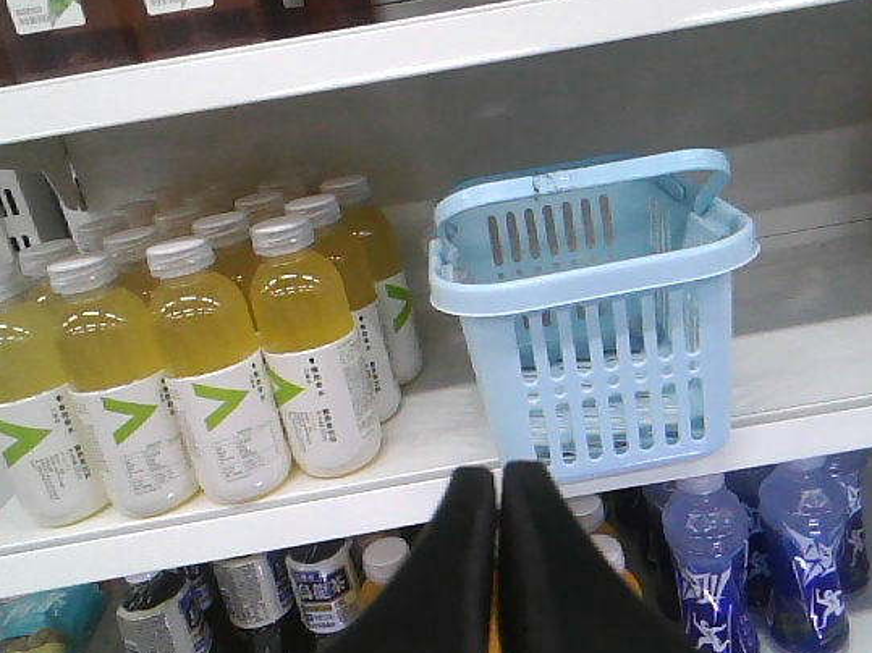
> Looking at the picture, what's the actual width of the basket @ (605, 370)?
158 mm.
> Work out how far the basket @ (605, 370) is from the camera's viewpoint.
479 mm.
